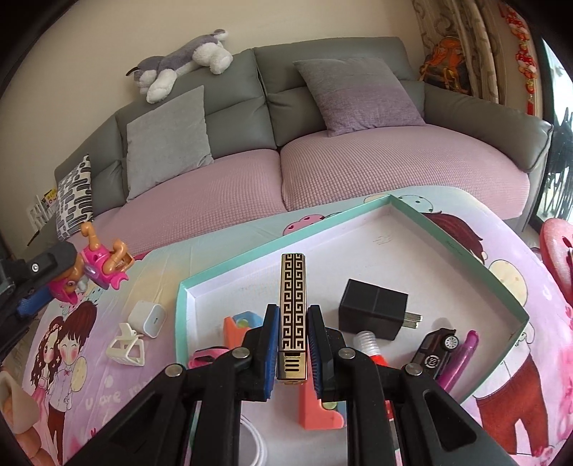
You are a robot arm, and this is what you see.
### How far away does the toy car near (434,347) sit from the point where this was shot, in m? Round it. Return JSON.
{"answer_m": 0.12}

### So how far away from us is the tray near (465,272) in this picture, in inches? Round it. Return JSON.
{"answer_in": 7}

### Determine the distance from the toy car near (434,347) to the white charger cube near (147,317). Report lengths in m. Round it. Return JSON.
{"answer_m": 0.29}

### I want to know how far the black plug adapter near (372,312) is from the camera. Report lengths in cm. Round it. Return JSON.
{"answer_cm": 15}

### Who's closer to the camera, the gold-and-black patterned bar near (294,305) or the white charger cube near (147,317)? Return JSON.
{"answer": "gold-and-black patterned bar"}

